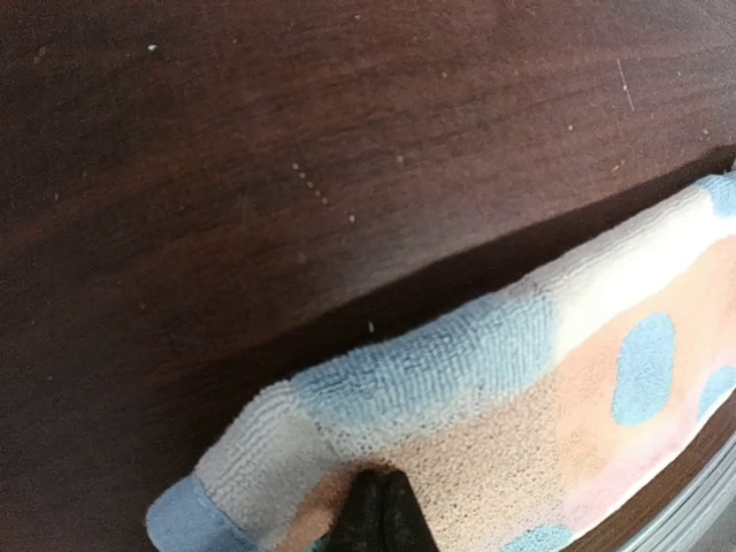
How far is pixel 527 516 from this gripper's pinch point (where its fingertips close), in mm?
56

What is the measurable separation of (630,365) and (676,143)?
8.8 centimetres

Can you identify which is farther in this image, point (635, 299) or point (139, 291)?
point (635, 299)

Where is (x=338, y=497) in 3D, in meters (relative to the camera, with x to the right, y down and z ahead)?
(-0.009, 0.051, 0.084)

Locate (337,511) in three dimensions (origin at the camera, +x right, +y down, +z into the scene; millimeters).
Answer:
(-10, 55, 85)

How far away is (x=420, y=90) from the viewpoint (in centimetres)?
8.1

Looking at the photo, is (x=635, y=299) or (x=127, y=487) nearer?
(x=127, y=487)

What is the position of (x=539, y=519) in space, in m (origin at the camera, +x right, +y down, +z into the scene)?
(0.056, 0.080, 0.110)

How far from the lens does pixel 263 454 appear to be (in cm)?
7.2

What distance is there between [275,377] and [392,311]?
0.03 m

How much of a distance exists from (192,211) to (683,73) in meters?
0.18

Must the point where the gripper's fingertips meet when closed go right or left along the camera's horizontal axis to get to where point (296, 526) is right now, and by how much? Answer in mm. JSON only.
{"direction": "left", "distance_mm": 21}

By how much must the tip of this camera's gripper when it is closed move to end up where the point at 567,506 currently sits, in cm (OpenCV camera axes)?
(6.8, 2.6, 2.0)

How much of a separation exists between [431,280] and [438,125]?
3.6cm

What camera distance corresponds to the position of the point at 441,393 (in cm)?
8.0

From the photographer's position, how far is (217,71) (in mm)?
67

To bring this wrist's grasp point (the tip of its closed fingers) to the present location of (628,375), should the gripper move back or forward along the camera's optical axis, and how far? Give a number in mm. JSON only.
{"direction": "forward", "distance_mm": 19}

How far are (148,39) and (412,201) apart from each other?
0.07 metres

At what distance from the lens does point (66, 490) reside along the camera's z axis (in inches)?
2.79

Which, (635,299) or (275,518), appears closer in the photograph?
(275,518)

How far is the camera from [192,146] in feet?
0.23

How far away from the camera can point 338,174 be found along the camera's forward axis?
79mm

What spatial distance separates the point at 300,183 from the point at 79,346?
0.06 metres

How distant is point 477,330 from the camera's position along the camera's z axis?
0.08 m

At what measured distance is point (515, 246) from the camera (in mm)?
96
